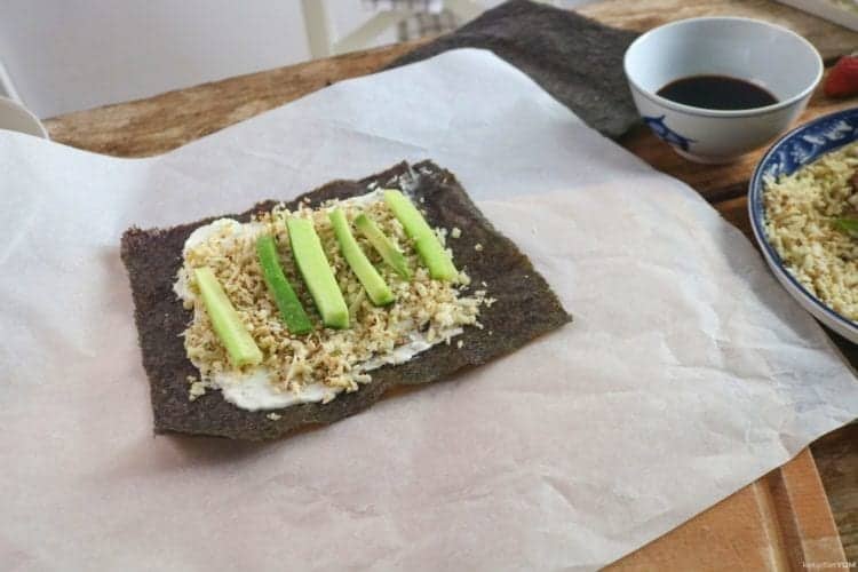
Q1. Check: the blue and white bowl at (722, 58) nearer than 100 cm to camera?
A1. Yes

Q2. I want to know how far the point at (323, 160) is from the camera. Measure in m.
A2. Roughly 0.712 m.

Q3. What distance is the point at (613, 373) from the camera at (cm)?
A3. I'd estimate 57.2 cm.

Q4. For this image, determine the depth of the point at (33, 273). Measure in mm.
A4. Close to 631 mm.

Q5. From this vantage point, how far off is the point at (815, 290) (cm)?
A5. It's about 58.9 cm away.

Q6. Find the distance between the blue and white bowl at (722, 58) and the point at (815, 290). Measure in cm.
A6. ~19.7 cm

